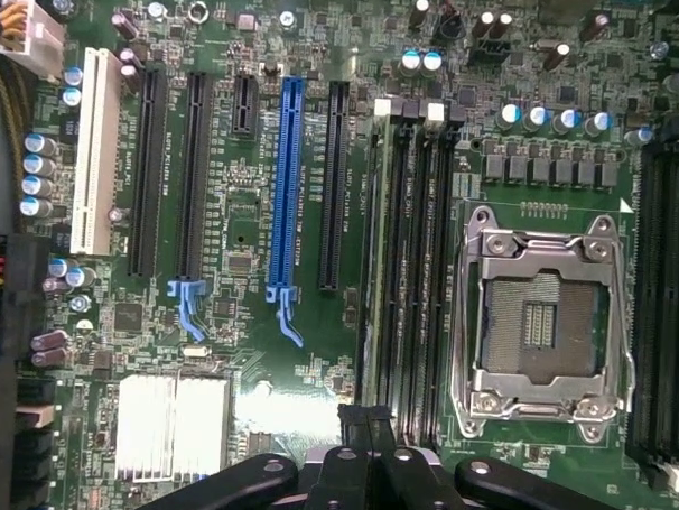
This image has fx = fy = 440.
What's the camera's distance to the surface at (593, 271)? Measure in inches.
7.5
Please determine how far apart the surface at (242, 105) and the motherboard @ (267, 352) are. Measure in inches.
4.2
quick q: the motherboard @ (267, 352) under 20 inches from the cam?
Yes.
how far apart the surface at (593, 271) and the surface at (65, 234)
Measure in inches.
9.1
